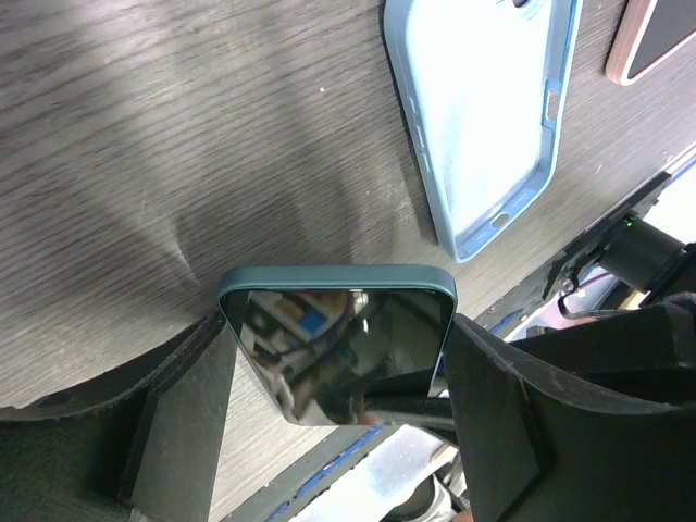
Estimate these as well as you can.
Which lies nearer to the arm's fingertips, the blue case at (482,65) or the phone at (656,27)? The blue case
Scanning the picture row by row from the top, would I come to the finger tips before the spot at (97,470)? Yes
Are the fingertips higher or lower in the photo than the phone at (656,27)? Lower
